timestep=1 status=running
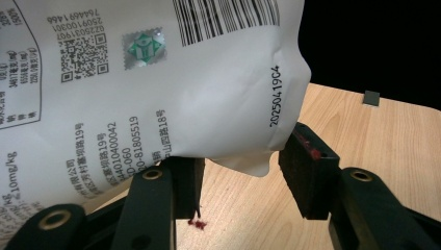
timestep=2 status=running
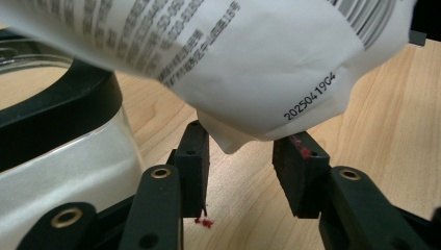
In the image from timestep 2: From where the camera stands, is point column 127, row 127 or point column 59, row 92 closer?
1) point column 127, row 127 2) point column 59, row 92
2) point column 59, row 92
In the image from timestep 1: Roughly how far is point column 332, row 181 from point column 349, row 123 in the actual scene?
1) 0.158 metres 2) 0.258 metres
2) 0.258 metres
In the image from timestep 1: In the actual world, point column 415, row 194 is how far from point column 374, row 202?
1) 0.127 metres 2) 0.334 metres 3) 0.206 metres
3) 0.206 metres
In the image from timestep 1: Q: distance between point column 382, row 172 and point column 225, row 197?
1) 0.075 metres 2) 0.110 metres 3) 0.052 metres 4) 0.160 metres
4) 0.160 metres
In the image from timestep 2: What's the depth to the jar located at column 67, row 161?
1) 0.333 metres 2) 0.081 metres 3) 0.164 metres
2) 0.081 metres
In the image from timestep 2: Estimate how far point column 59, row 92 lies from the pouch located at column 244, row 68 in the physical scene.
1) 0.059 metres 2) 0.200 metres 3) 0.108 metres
1) 0.059 metres
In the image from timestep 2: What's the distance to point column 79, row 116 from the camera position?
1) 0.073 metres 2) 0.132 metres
1) 0.073 metres
